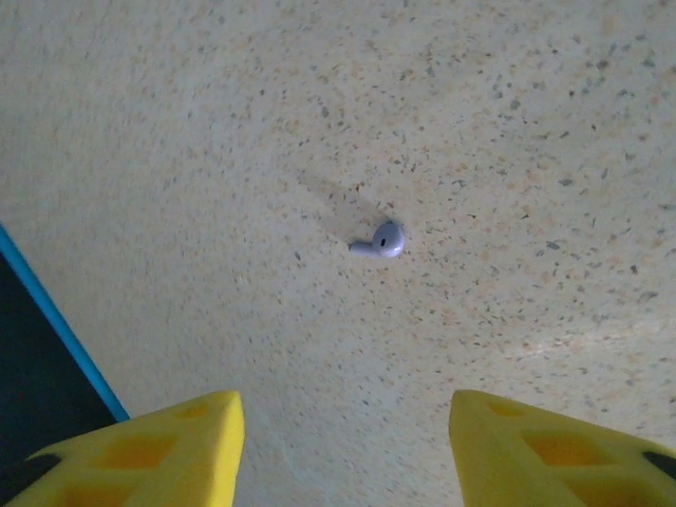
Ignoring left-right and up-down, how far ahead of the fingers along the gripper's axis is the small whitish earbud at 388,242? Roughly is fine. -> 11 cm.
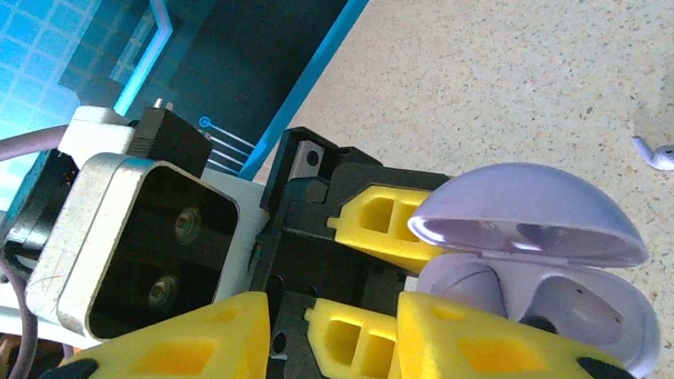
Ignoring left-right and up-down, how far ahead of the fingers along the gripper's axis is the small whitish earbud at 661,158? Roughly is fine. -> 16 cm.
